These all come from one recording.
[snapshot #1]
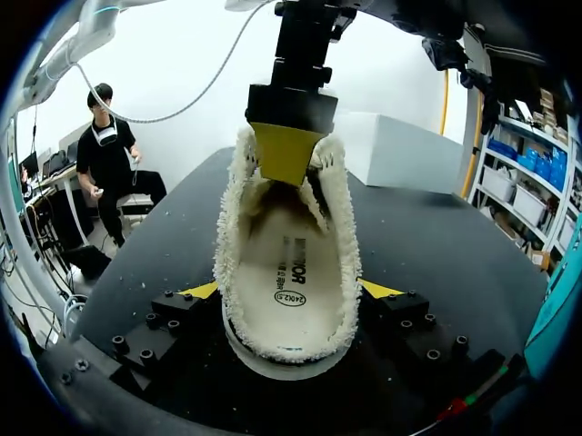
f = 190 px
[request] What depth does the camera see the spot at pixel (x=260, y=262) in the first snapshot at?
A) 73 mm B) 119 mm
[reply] B
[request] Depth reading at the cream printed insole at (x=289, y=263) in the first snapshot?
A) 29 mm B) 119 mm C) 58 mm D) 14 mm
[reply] B
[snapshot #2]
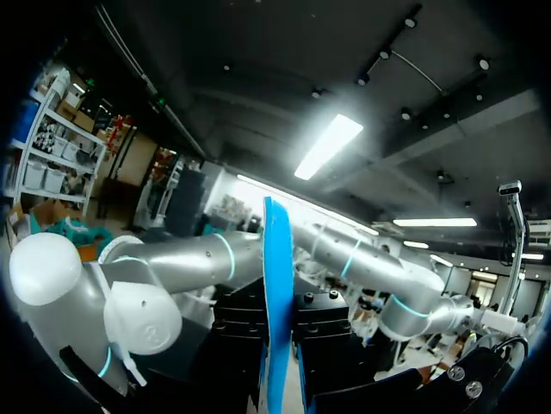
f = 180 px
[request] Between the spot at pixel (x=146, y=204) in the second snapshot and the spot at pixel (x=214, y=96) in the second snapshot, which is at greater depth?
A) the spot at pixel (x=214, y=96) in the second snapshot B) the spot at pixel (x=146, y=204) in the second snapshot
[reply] B
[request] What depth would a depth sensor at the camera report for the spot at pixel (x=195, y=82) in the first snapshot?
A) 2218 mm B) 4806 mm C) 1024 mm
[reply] C
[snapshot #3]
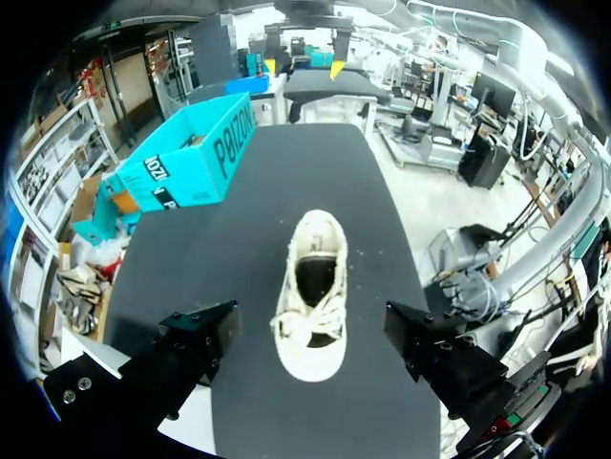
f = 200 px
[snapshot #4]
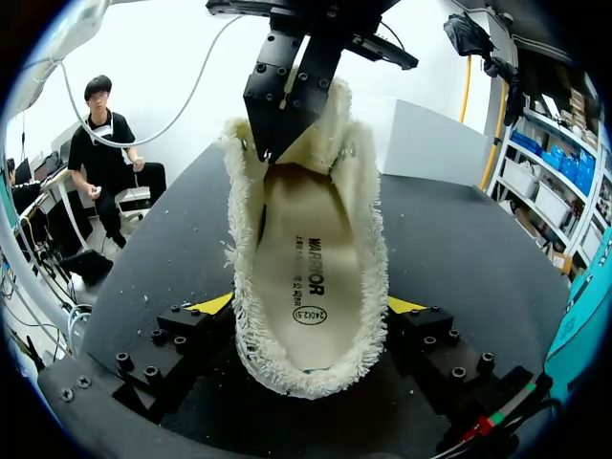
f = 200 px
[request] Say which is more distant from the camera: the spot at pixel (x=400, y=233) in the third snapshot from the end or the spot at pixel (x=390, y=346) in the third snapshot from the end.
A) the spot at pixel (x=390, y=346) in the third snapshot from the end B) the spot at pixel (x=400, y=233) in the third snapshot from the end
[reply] B
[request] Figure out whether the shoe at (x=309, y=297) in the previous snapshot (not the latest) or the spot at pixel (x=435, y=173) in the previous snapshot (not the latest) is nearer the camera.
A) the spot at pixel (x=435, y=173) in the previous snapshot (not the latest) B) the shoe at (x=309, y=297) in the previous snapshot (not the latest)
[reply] B
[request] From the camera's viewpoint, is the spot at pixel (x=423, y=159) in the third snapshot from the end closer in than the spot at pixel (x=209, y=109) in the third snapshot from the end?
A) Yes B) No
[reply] A
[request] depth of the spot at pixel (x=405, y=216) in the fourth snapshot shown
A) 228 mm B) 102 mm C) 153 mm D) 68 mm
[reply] A
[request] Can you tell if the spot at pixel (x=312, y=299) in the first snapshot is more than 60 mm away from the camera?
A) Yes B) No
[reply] A
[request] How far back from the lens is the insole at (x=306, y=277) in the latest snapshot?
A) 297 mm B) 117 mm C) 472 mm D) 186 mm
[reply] B
